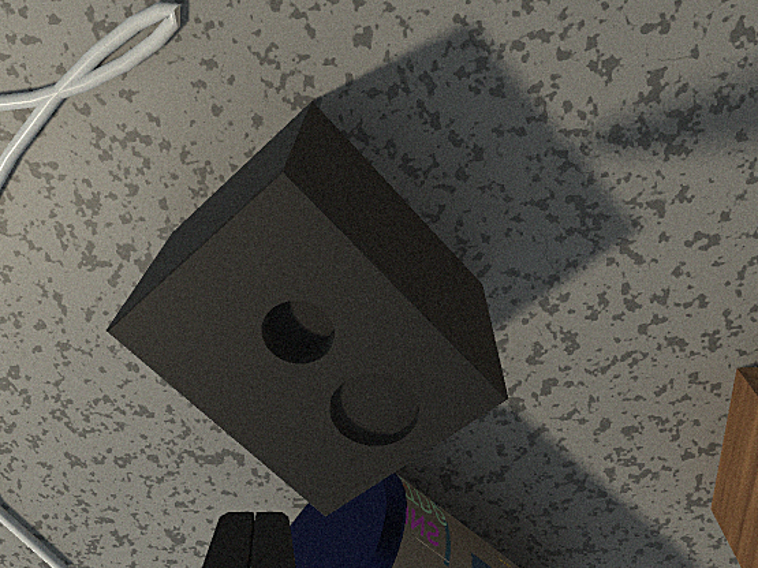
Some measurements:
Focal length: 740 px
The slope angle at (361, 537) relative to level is 90°.
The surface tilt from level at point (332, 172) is 90°.
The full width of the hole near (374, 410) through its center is 2 cm.
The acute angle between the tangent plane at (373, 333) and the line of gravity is 90°.
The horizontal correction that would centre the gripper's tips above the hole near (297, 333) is 1 cm.
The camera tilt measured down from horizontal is 63°.
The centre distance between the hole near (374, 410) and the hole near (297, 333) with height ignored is 3 cm.
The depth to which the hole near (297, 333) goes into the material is 1 cm.
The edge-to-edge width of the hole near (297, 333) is 2 cm.
